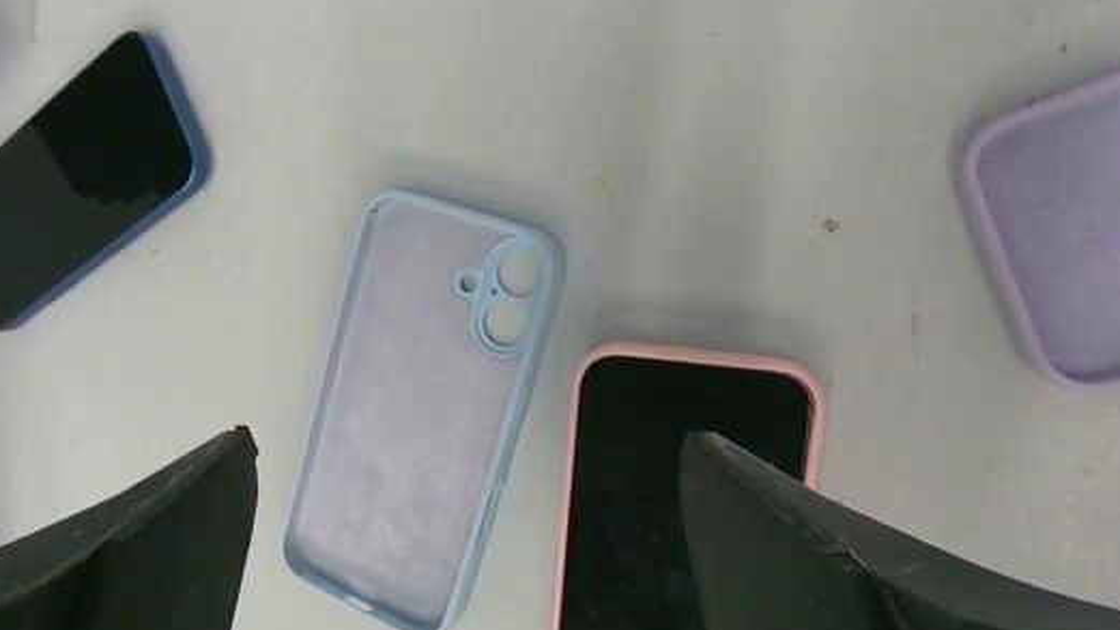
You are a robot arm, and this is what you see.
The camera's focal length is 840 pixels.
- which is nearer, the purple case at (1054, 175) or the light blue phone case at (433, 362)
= purple case
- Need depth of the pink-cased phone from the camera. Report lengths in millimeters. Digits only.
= 257
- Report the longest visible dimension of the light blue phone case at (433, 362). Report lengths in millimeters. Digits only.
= 155
